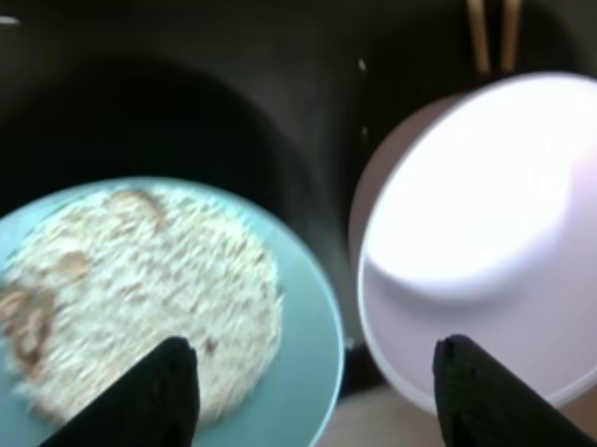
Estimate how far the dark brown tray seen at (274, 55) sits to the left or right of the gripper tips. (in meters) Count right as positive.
-0.012
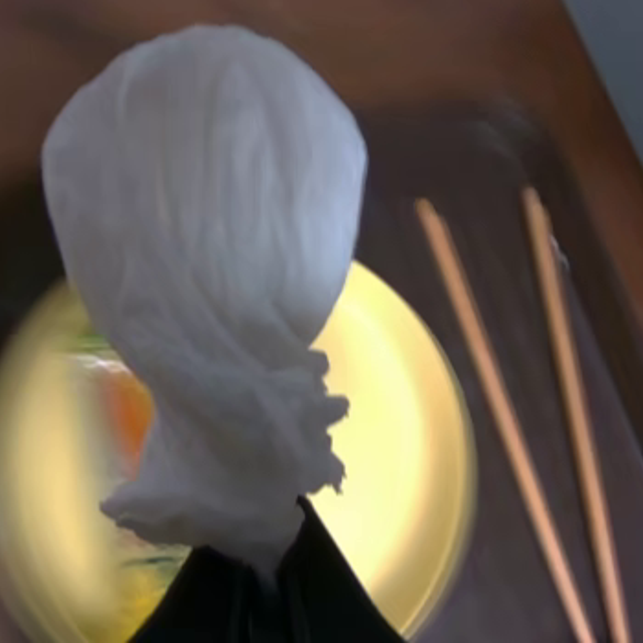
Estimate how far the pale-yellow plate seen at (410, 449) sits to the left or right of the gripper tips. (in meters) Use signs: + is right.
0.067
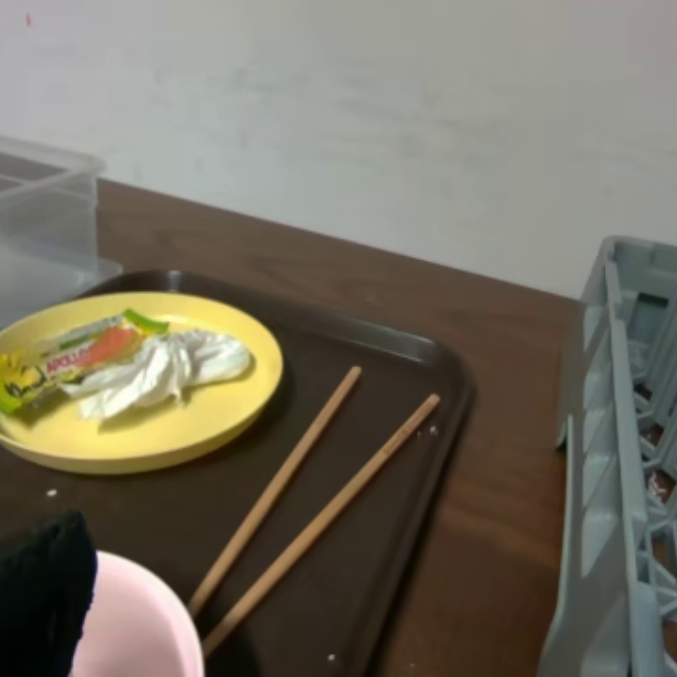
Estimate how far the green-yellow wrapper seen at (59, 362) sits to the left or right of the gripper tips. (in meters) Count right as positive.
-0.209
